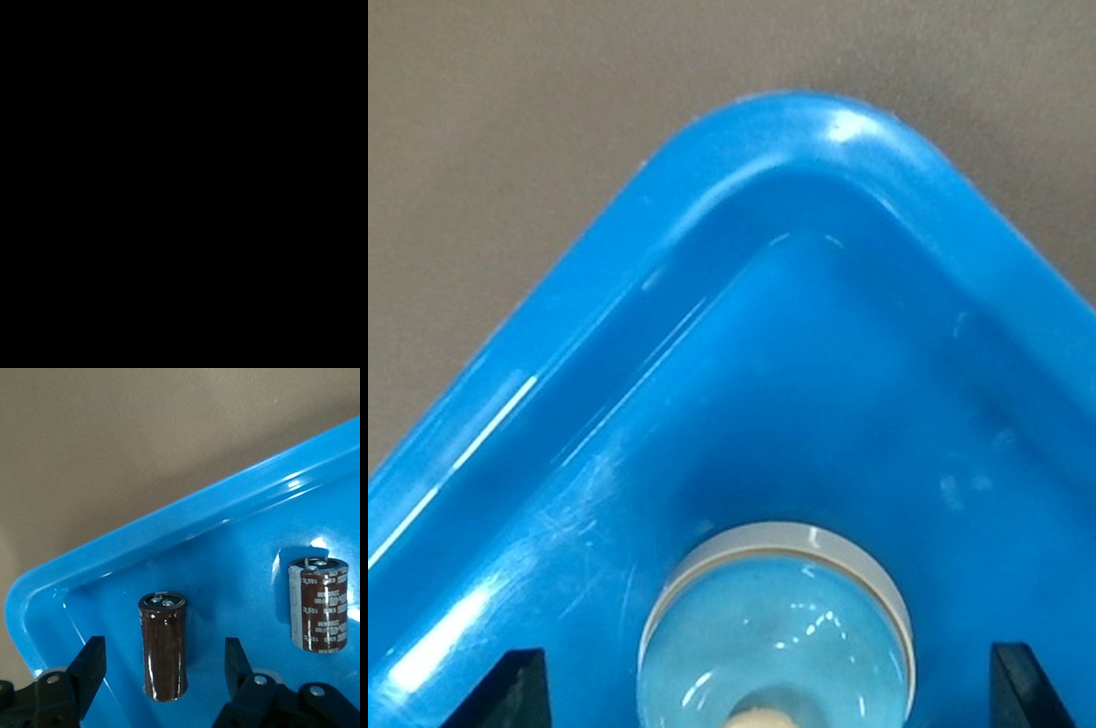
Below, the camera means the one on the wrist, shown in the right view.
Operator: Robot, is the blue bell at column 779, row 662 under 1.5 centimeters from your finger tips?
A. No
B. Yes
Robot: A
